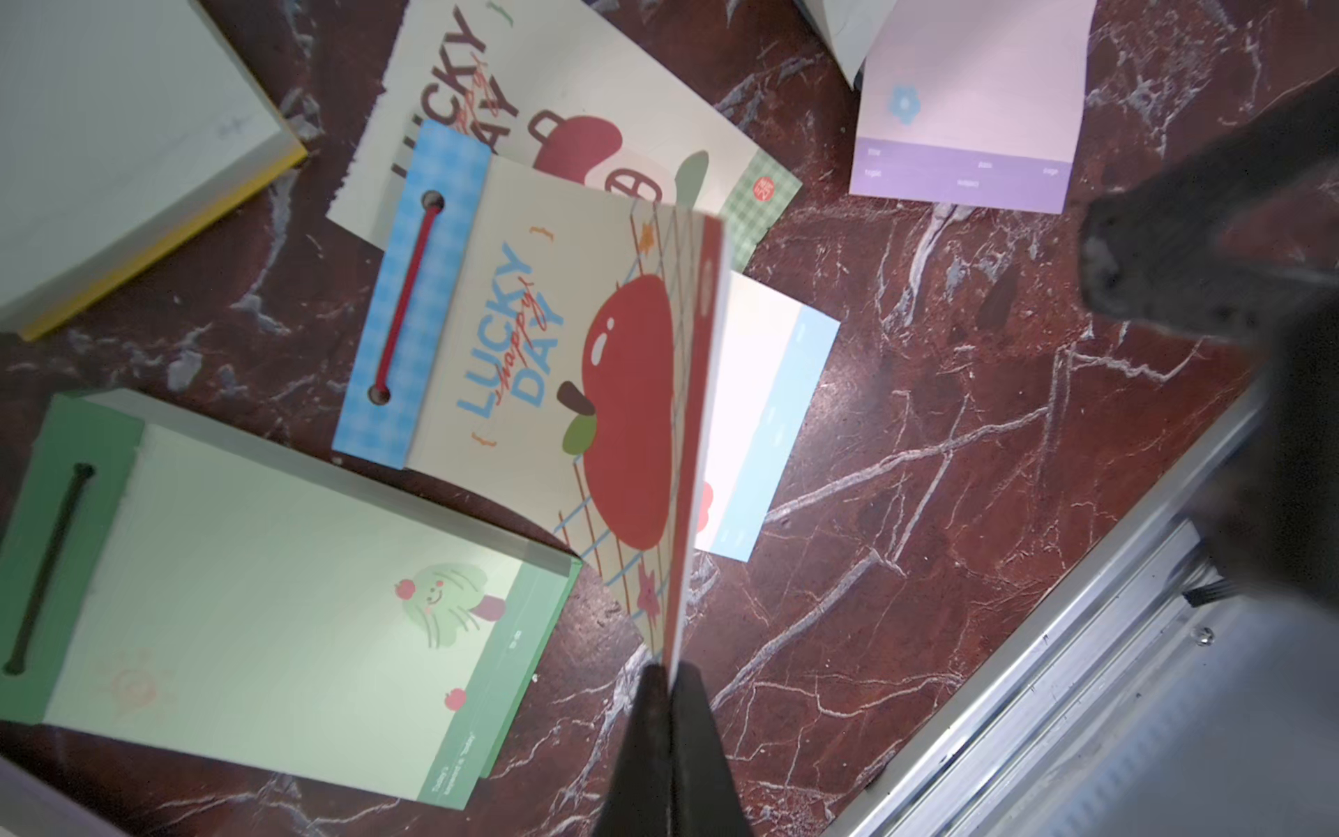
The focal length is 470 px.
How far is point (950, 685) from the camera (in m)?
0.230
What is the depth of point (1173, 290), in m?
0.070
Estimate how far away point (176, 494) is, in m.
0.133
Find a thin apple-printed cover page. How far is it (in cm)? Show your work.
Position in the image: (527, 74)
Edge pixels: (369, 118), (751, 140)
Size in pixels = sqrt((751 - 369)**2 + (140 - 118)**2) = 383 px
Physical size ~ 12.1 cm
Depth = focal length * physical size / size in pixels = 470 * 12.1 / 383 = 14.8 cm
